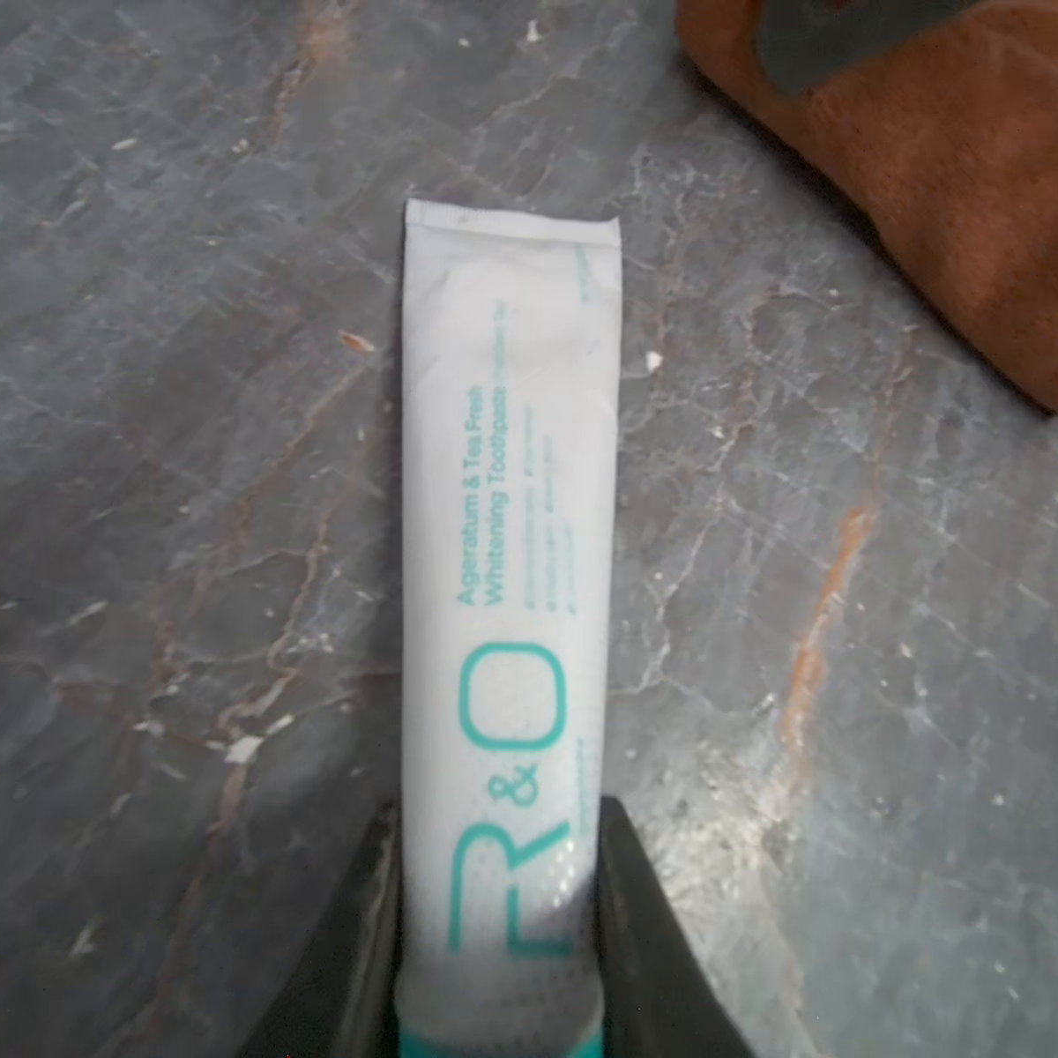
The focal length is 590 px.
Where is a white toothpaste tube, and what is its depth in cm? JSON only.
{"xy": [514, 280], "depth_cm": 12.9}
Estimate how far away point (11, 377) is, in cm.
11.1
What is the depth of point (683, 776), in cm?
10.8
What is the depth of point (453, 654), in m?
0.096
